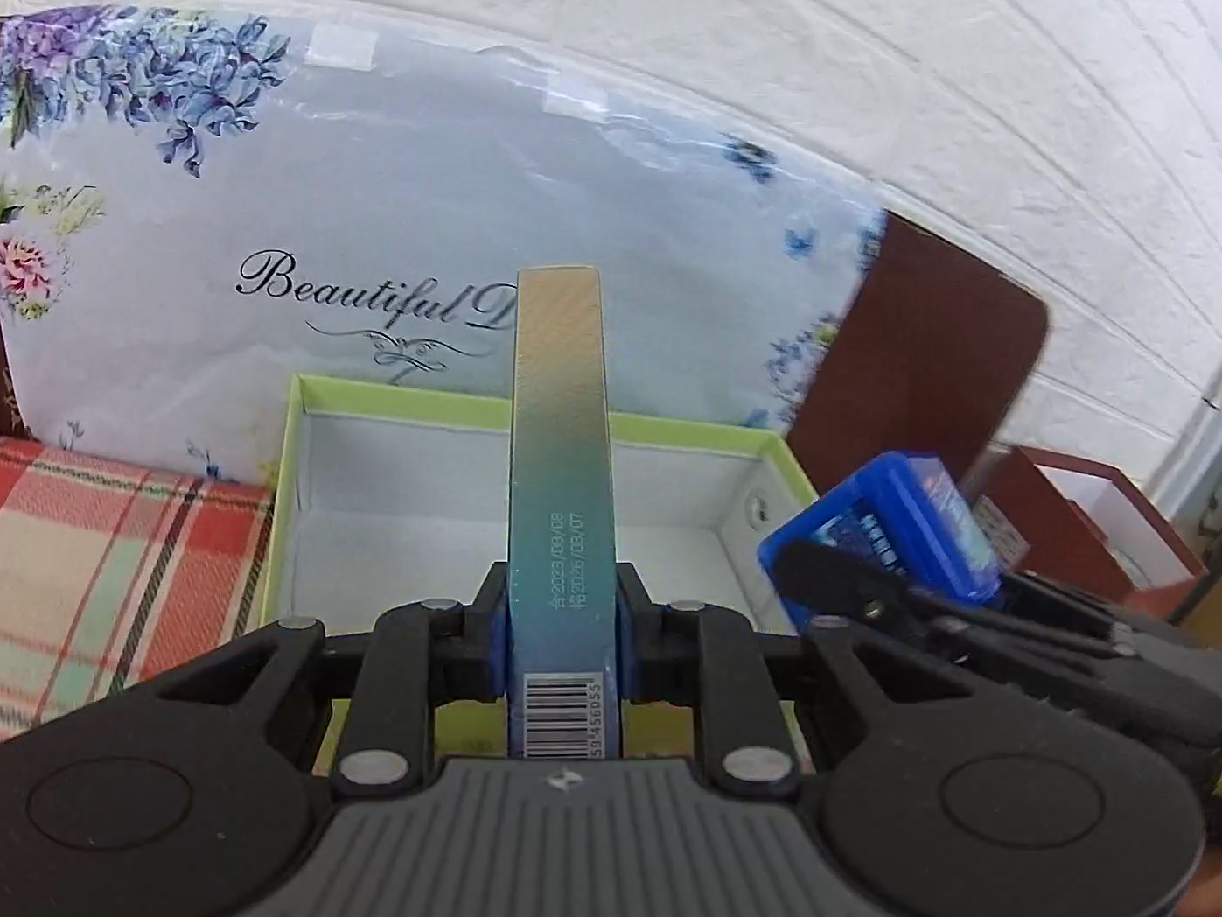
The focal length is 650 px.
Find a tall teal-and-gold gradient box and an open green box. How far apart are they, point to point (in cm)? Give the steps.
Tall teal-and-gold gradient box: at (560, 473), depth: about 12.6 cm
Open green box: at (282, 491), depth: about 24.2 cm
Gap across the image: about 11.3 cm
Depth gap = 24.2 - 12.6 = 11.6 cm
Total distance = sqrt(gap across the image^2 + depth gap^2) = sqrt(11.3^2 + 11.6^2) = 16.2 cm
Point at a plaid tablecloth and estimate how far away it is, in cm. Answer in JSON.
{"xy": [47, 554], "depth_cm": 25.6}
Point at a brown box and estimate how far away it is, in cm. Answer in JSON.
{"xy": [1089, 528], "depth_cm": 38.6}
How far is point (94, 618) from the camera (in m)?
0.243
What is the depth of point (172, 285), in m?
0.281
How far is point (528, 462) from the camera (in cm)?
12.7
